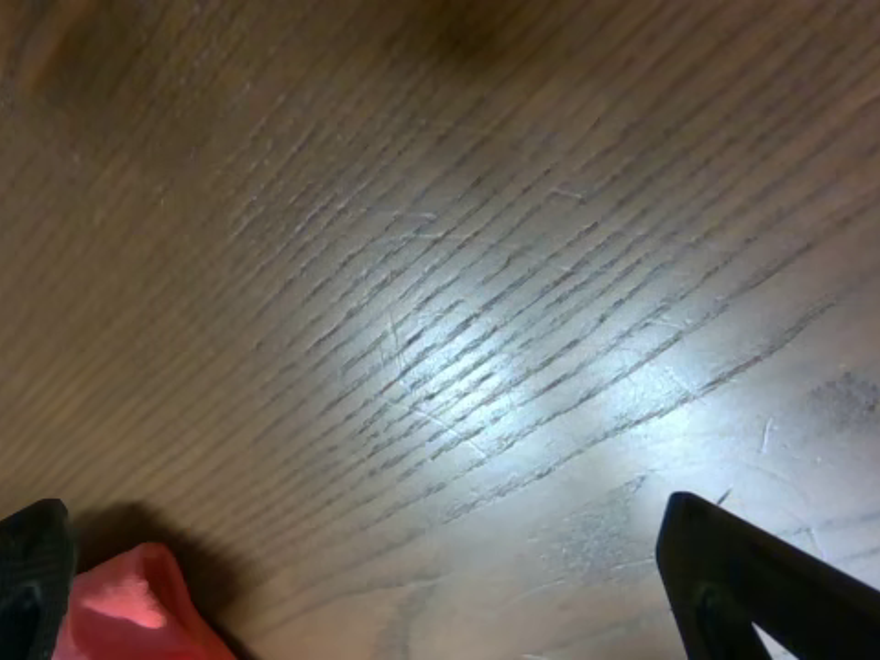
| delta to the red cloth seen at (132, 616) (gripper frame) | left by 8 cm, down by 10 cm and forward by 7 cm |
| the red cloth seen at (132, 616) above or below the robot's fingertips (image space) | below |
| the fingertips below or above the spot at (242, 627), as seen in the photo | above |
